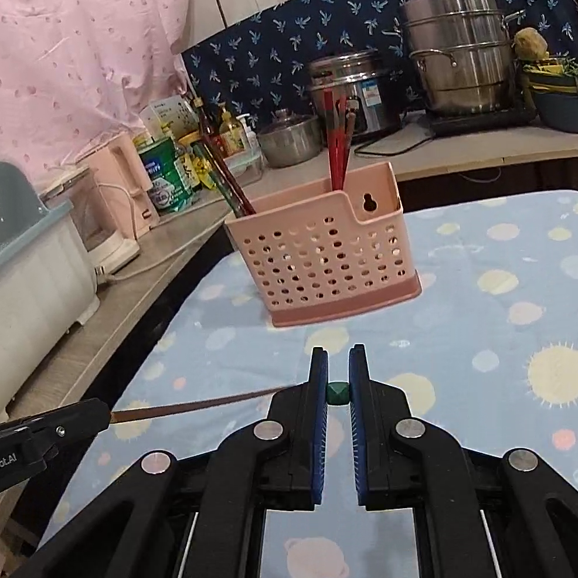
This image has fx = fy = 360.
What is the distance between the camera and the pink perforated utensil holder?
around 38.5 cm
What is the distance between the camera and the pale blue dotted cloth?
around 29.9 cm
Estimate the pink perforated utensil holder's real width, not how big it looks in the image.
around 18.0 cm
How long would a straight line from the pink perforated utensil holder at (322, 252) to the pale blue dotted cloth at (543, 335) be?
around 23.9 cm
